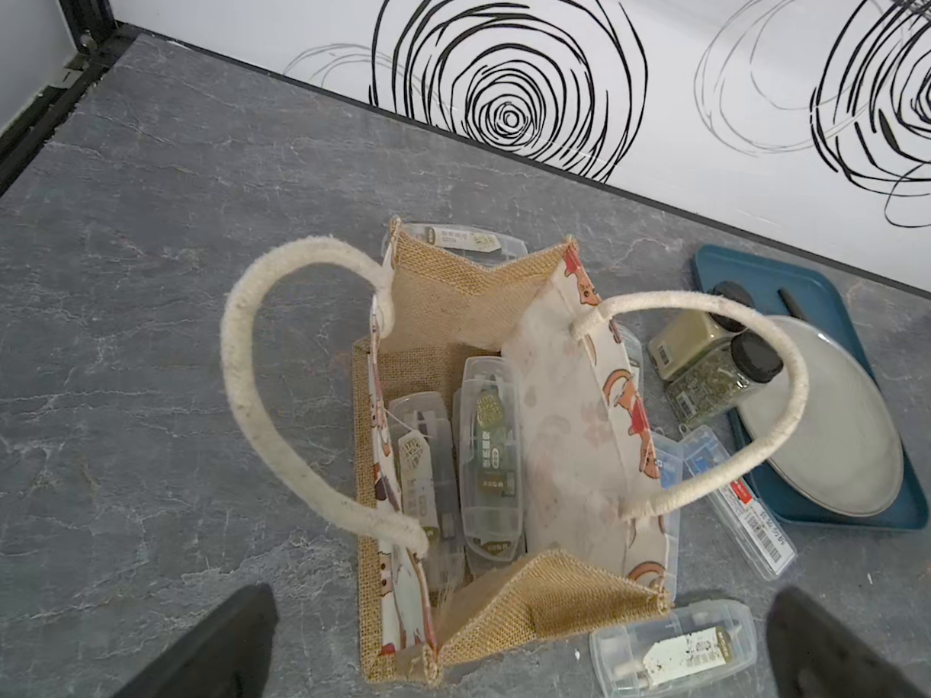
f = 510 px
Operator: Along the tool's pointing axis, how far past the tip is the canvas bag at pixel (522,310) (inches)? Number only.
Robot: 11.3
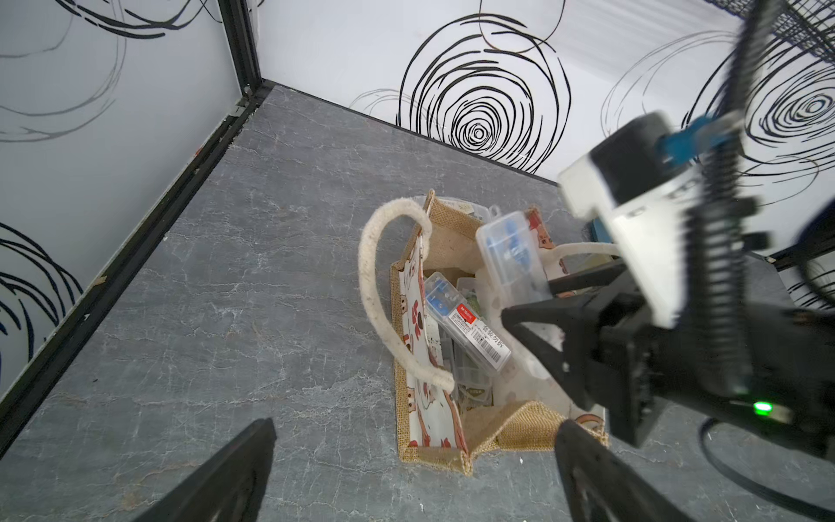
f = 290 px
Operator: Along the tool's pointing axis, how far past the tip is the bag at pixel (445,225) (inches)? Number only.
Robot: 8.8
